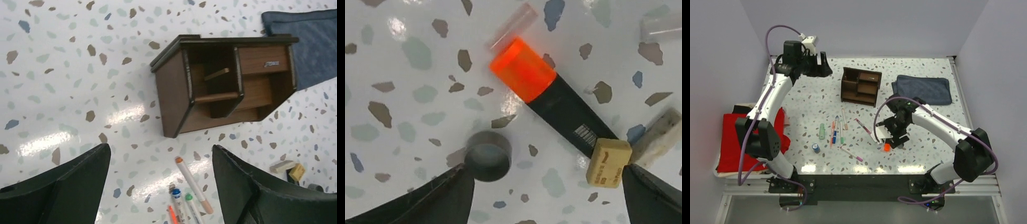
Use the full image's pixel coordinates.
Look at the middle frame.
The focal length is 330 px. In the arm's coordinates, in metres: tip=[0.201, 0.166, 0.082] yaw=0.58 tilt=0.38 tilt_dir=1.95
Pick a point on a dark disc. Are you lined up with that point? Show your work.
Dark disc: at (487, 156)
Spot straight below the gripper: (539, 113)
Offset right in the image ≈ -0.036 m
Offset up in the image ≈ -0.034 m
Image right, in the arm's axes = (cos(yaw), sin(yaw)) = (cos(0.58), sin(0.58)) = (0.836, 0.548)
Image up, in the arm's axes = (-sin(yaw), cos(yaw)) = (-0.548, 0.836)
Move = offset right × image right + offset up × image up = -0.036 × (0.836, 0.548) + (-0.034) × (-0.548, 0.836) = (-0.011, -0.048) m
Target = tip + move = (0.201, 0.166) + (-0.011, -0.048) = (0.190, 0.118) m
Distance to move = √((-0.011)² + (-0.048)²) = 0.049 m
Lined up (within 0.02 m)? 0.049 ≥ 0.02, so no
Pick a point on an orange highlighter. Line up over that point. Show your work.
Orange highlighter: at (552, 95)
Spot straight below the gripper: (539, 113)
Offset right in the image ≈ 0.008 m
Offset up in the image ≈ 0.013 m
Image right, in the arm's axes = (cos(yaw), sin(yaw)) = (cos(0.58), sin(0.58)) = (0.836, 0.548)
Image up, in the arm's axes = (-sin(yaw), cos(yaw)) = (-0.548, 0.836)
Move = offset right × image right + offset up × image up = 0.008 × (0.836, 0.548) + 0.013 × (-0.548, 0.836) = (0.000, 0.015) m
Target = tip + move = (0.201, 0.166) + (0.000, 0.015) = (0.201, 0.181) m
Distance to move = √(0.000² + 0.015²) = 0.015 m
Lined up to begin with (within 0.02 m)? 0.015 < 0.02, so yes
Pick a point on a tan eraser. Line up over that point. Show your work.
Tan eraser: at (607, 162)
Spot straight below the gripper: (539, 113)
Offset right in the image ≈ 0.044 m
Offset up in the image ≈ -0.031 m
Image right, in the arm's axes = (cos(yaw), sin(yaw)) = (cos(0.58), sin(0.58)) = (0.836, 0.548)
Image up, in the arm's axes = (-sin(yaw), cos(yaw)) = (-0.548, 0.836)
Move = offset right × image right + offset up × image up = 0.044 × (0.836, 0.548) + (-0.031) × (-0.548, 0.836) = (0.054, -0.002) m
Target = tip + move = (0.201, 0.166) + (0.054, -0.002) = (0.255, 0.164) m
Distance to move = √(0.054² + (-0.002)²) = 0.054 m
Lined up to begin with (within 0.02 m)? 0.054 ≥ 0.02, so no
